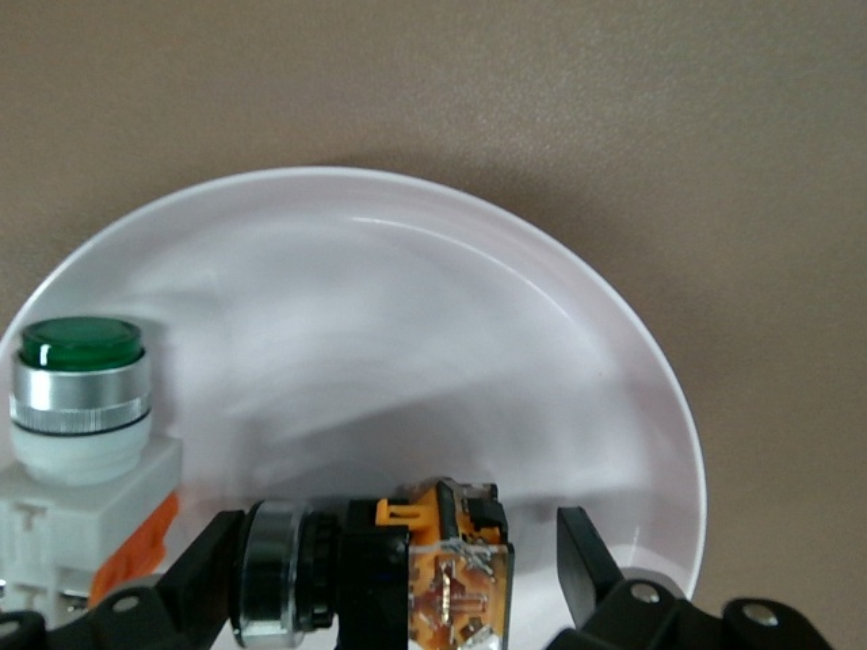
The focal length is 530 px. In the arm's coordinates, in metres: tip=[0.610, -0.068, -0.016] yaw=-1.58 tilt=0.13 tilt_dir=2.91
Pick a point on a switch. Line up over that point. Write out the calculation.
Switch: at (371, 568)
Where the gripper would land: (402, 517)
Offset right in the picture ≈ -0.005 m
Offset up in the picture ≈ 0.010 m (as if seen from straight overhead; perspective puts the point's pixel below the landing spot)
Picture right, in the arm's axes = (cos(yaw), sin(yaw)) = (cos(-1.58), sin(-1.58)) = (-0.009, -1.000)
Picture up, in the arm's axes = (-sin(yaw), cos(yaw)) = (1.000, -0.009)
Move = offset right × picture right + offset up × picture up = -0.005 × (-0.009, -1.000) + 0.010 × (1.000, -0.009) = (0.010, 0.005) m
Target = tip + move = (0.610, -0.068) + (0.010, 0.005) = (0.620, -0.063) m
Length of the move = √(0.010² + 0.005²) = 0.011 m
Lined up before moving (within 0.02 m)? 0.011 < 0.02, so yes
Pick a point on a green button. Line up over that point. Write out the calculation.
Green button: at (79, 400)
Where the gripper would land: (402, 517)
Offset right in the picture ≈ -0.067 m
Offset up in the picture ≈ 0.055 m
Picture right, in the arm's axes = (cos(yaw), sin(yaw)) = (cos(-1.58), sin(-1.58)) = (-0.009, -1.000)
Picture up, in the arm's axes = (-sin(yaw), cos(yaw)) = (1.000, -0.009)
Move = offset right × picture right + offset up × picture up = -0.067 × (-0.009, -1.000) + 0.055 × (1.000, -0.009) = (0.056, 0.067) m
Target = tip + move = (0.610, -0.068) + (0.056, 0.067) = (0.666, -0.001) m
Length of the move = √(0.056² + 0.067²) = 0.087 m
Lined up before moving (within 0.02 m)? 0.087 ≥ 0.02, so no
